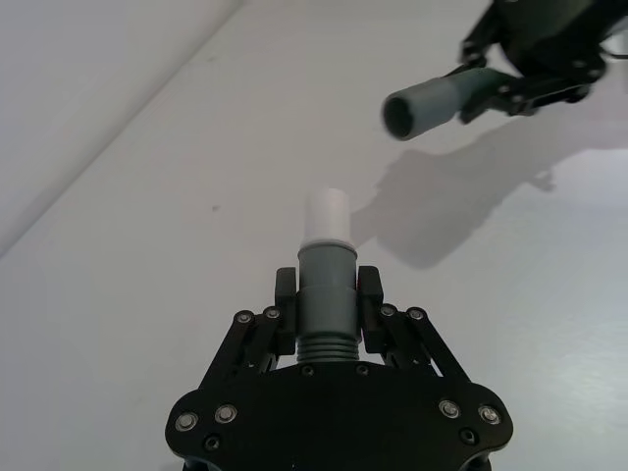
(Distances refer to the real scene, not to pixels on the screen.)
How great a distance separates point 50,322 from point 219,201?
142mm

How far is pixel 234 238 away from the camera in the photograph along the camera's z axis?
28.8 centimetres

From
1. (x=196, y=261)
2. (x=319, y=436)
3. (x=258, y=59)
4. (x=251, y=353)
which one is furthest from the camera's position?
(x=258, y=59)

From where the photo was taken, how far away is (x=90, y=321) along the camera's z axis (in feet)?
0.796

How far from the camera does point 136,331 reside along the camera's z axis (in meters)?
0.238

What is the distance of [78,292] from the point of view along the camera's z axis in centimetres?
25.6

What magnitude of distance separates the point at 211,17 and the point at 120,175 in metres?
0.322

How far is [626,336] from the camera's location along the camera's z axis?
0.775 feet

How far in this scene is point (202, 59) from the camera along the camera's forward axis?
0.485 m

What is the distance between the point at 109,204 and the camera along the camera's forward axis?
31.1cm

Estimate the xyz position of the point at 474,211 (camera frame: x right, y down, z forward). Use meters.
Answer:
(0.128, -0.020, 0.305)

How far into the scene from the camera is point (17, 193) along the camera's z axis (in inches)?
12.11

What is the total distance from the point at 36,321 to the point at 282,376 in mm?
215

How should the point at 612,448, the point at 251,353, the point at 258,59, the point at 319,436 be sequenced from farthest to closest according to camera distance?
the point at 258,59 > the point at 612,448 > the point at 251,353 > the point at 319,436

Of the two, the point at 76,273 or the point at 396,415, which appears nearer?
the point at 396,415

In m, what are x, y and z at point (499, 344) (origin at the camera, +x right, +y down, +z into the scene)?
(0.115, 0.067, 0.237)

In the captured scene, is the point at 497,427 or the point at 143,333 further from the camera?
the point at 143,333

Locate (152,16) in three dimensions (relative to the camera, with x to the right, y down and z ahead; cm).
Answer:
(-17.6, -24.2, 41.9)

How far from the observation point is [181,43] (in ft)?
1.571

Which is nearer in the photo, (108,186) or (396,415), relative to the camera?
(396,415)

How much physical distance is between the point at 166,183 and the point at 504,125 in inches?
12.26

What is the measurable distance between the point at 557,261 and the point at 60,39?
0.427 m

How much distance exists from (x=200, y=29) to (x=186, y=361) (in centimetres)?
46.3
